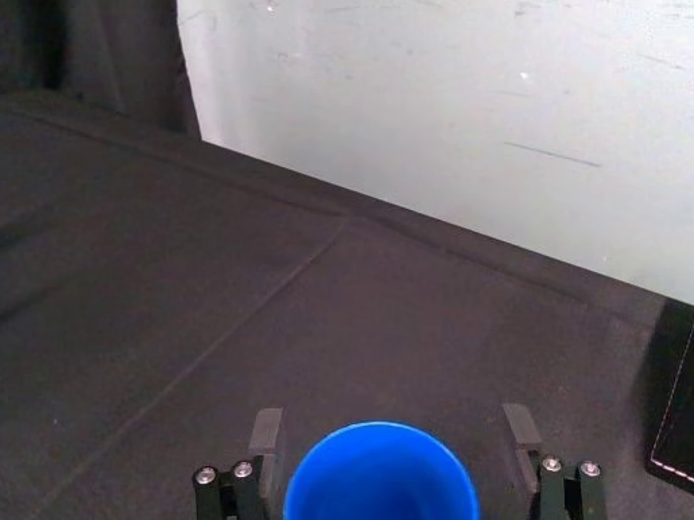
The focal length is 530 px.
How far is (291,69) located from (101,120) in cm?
30.4

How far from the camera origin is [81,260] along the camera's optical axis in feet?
1.450

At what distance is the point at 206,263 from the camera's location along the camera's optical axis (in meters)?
0.432

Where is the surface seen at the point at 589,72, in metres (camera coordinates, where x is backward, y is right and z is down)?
(-0.568, 0.265, -0.206)

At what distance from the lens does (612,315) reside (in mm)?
366

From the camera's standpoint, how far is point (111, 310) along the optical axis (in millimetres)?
393

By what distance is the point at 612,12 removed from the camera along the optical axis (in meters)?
0.526

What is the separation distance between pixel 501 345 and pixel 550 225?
399mm

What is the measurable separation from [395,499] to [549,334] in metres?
0.199

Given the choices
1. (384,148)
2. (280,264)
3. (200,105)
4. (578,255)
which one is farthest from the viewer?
(200,105)

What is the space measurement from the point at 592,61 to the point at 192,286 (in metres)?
0.475

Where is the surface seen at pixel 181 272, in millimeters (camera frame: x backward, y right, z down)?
(-424, -131, 10)

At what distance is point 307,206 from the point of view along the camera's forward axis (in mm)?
489

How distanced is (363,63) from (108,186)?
39.1 centimetres

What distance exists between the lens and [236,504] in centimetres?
15.1

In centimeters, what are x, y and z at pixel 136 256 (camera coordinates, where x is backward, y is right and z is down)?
(-44.4, -17.5, -0.3)

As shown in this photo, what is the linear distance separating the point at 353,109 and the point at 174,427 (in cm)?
59.3

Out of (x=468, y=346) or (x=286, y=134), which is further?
(x=286, y=134)

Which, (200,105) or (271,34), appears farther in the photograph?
(200,105)

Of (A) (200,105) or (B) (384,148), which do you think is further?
(A) (200,105)

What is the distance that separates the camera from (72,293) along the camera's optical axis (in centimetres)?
41.0

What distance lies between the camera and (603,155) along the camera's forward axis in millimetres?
607

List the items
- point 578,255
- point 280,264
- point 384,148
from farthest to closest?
point 384,148 > point 578,255 > point 280,264
